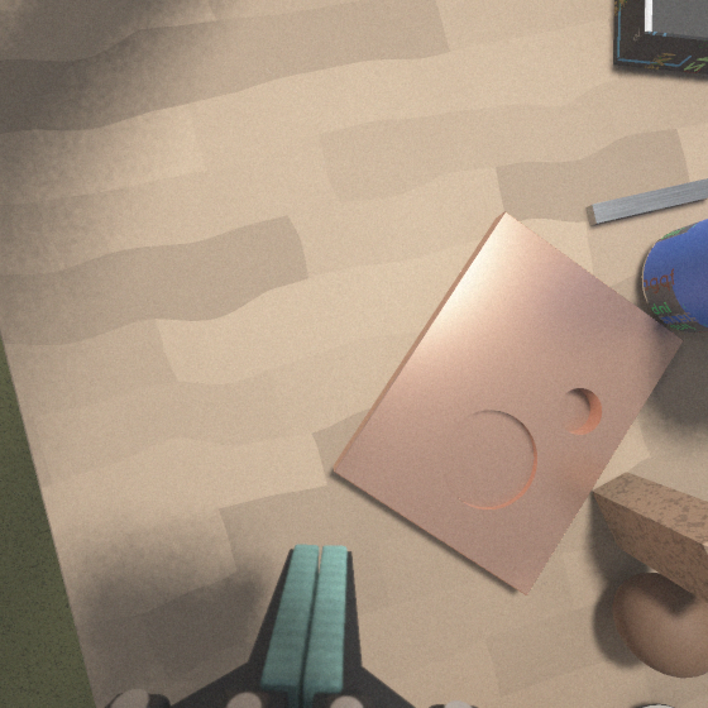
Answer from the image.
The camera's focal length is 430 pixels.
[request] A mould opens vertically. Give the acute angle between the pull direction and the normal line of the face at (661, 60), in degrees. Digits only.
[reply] 90
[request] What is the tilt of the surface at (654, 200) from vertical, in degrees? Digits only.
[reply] 90
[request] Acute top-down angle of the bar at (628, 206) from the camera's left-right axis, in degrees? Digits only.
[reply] 14
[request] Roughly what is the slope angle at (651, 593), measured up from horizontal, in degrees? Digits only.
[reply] 76
